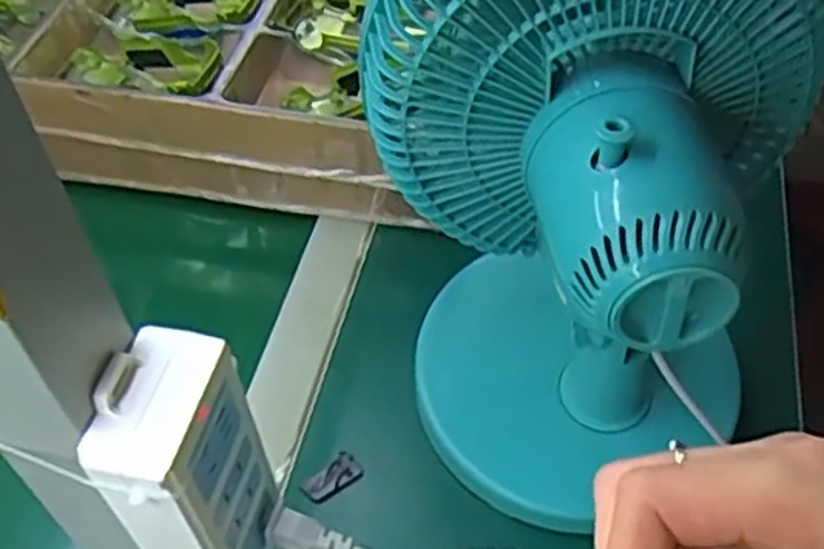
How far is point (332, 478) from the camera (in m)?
0.507
